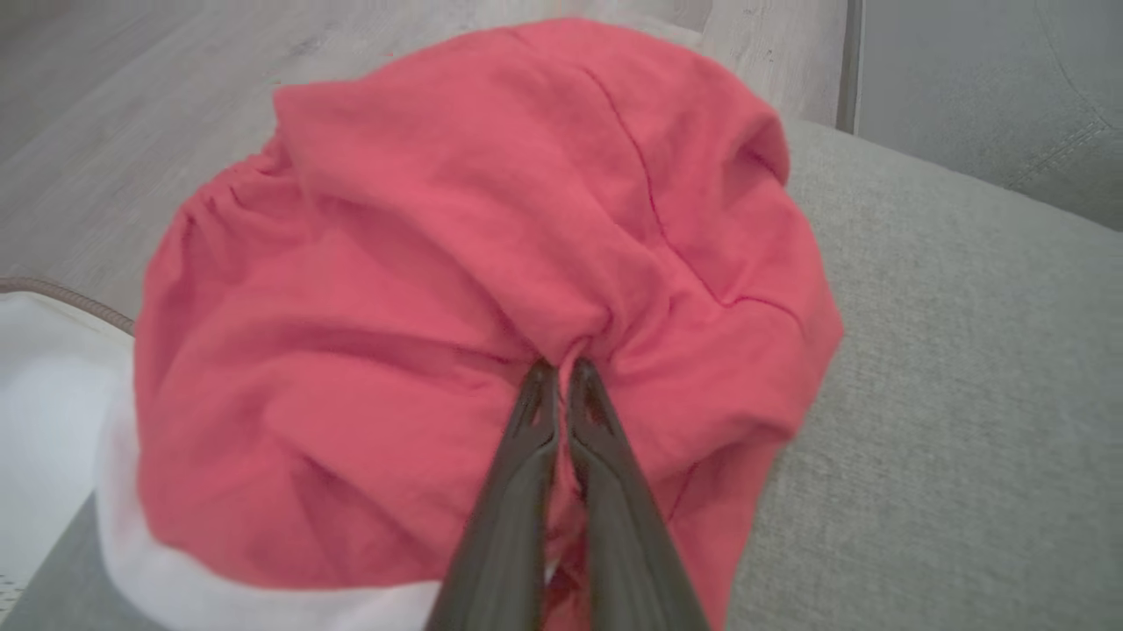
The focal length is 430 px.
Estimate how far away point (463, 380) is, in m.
0.098
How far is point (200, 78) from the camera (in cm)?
70.7
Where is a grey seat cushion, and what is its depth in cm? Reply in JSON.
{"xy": [937, 522], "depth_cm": 10.3}
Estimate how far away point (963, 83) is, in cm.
37.7
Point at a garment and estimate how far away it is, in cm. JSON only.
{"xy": [509, 204], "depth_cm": 9.5}
